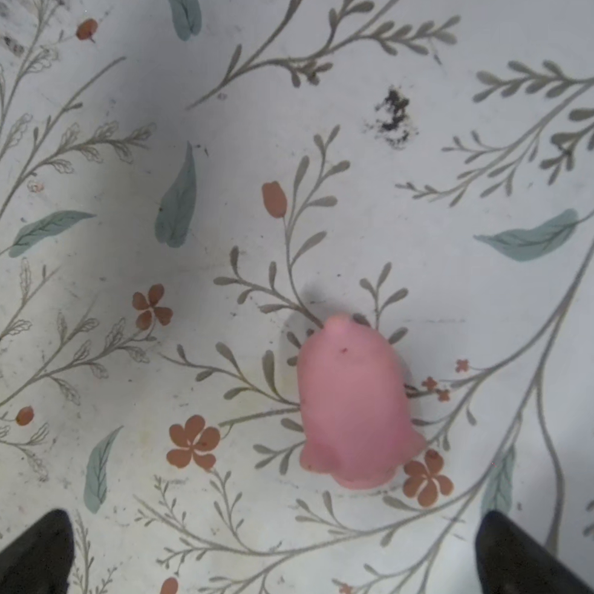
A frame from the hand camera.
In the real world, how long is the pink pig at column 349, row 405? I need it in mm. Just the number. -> 46
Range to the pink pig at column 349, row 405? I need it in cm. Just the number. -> 10.7
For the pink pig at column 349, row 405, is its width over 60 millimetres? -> No.
